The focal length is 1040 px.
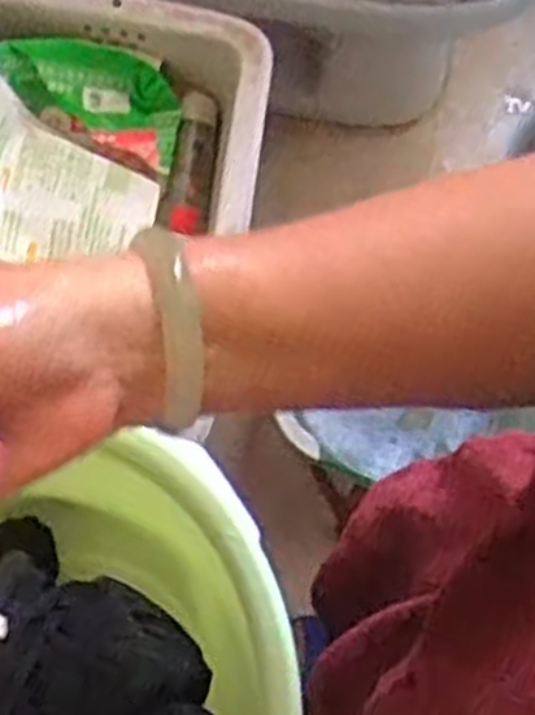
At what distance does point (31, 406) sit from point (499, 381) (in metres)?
0.181

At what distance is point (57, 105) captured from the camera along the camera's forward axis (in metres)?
1.112

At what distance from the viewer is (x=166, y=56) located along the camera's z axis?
1.106 meters

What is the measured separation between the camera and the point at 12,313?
28.1 centimetres

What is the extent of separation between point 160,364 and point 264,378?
0.042 m

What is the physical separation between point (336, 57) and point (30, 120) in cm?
46.7

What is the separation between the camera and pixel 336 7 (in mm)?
1242

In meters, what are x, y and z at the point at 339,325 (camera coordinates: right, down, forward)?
(0.023, -0.011, 0.340)

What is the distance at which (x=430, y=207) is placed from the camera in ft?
1.178

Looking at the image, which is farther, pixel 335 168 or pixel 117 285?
pixel 335 168

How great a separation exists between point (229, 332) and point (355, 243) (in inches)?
2.16

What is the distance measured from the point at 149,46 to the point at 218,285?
847 mm

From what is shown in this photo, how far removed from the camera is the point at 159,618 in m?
0.552

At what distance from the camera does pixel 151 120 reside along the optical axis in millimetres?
1124

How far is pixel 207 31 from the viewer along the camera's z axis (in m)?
1.073

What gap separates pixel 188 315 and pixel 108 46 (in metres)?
0.862

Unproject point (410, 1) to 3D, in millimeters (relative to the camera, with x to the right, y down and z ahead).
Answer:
(171, -427, 1241)

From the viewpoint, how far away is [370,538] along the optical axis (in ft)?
2.618

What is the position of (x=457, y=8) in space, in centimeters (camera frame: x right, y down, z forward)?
(23.4, -43.2, 128.2)
